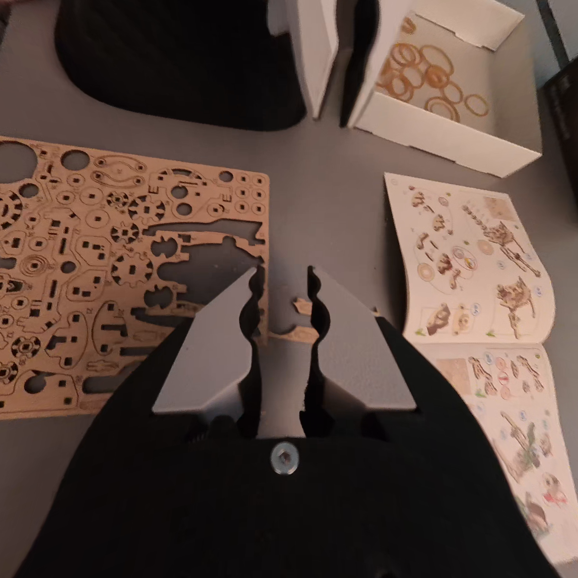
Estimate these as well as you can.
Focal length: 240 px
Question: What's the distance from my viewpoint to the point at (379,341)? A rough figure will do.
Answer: Estimated at 8 cm.

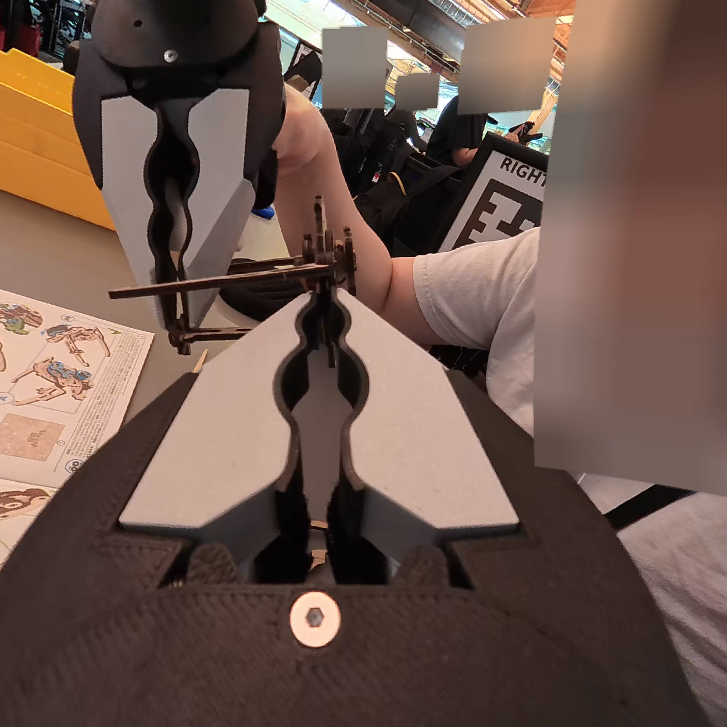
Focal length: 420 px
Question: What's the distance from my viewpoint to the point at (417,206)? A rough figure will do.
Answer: Estimated at 156 cm.

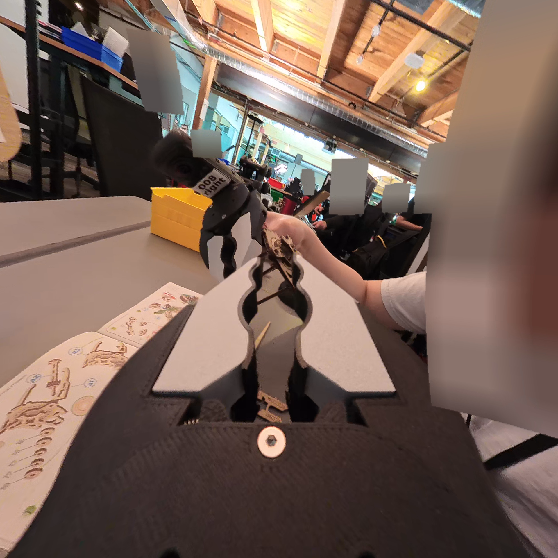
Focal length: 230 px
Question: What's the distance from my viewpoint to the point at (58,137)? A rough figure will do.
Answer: Estimated at 179 cm.

